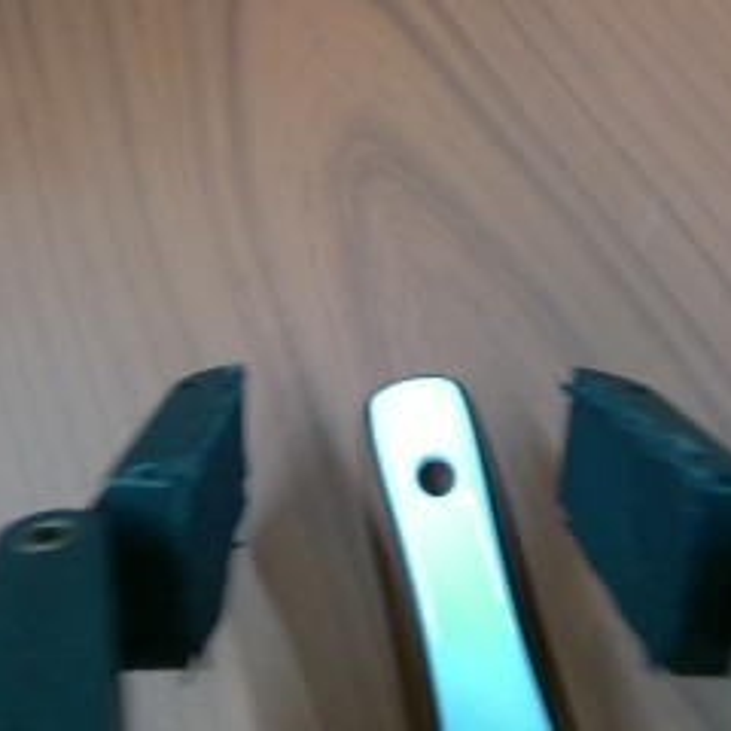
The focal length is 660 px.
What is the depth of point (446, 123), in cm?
14.2
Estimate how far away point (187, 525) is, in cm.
6.7
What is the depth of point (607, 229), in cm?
12.9
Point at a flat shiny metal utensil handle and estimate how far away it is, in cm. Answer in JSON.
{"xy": [449, 561], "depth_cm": 9.8}
